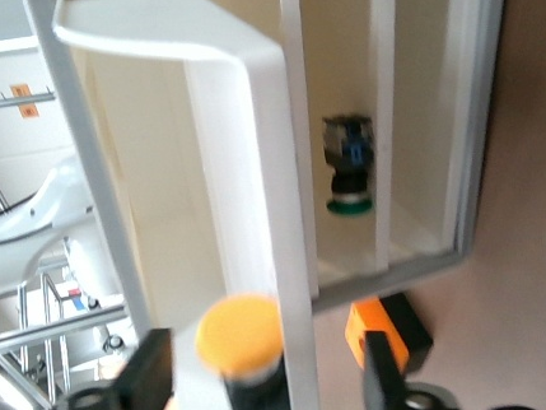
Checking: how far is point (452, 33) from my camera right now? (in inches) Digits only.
13.7
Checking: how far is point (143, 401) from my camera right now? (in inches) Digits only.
5.1
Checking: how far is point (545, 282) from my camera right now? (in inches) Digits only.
14.0
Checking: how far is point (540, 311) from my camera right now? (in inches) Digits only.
14.6
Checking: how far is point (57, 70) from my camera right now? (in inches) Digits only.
10.1
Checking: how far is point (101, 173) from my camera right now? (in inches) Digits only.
11.5
